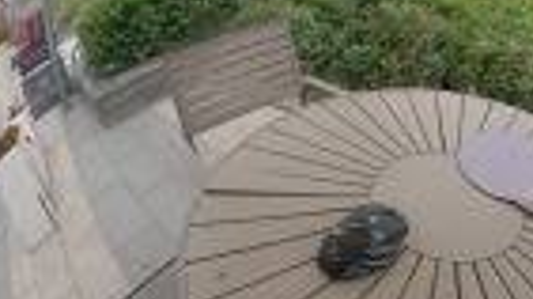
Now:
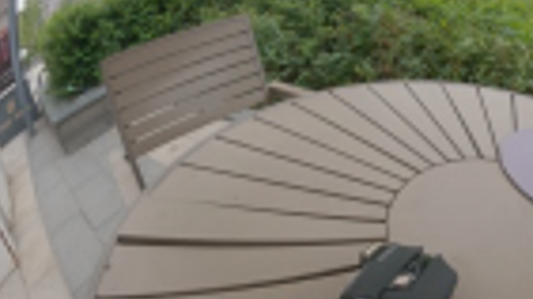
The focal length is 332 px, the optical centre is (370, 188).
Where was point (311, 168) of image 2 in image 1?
[330, 153]
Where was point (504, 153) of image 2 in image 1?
[463, 148]
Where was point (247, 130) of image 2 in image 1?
[289, 124]
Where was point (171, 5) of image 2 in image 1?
out of view
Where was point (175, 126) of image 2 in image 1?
[225, 112]
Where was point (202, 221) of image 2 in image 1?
[261, 182]
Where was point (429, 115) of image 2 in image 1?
[416, 118]
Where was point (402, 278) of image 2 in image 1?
[367, 212]
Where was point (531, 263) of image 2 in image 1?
[454, 217]
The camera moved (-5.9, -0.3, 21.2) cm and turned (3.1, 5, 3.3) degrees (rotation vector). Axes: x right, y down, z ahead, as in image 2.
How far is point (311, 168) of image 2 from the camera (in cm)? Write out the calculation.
In image 1: (330, 153)
Lens distortion: small
Corrected for the turn = (330, 153) rotated by (-3.1, -5, -3.3) degrees = (299, 174)
Disparity in x = 299 - 311 = -12 px
Pixels from centre = 299 - 370 = -71 px
Depth = (focal length × move right - pixels from centre × move ahead) / disparity = (332 × (-5.9) - (-71) × 21.2) / (-12) = (-1958.8 - (-1505.2)) / (-12) = -453.6 / (-12) = 37.8 cm
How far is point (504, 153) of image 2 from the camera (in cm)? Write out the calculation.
In image 1: (463, 148)
Lens distortion: too large to triangulate
Depth by eye ≈ 40.3 cm
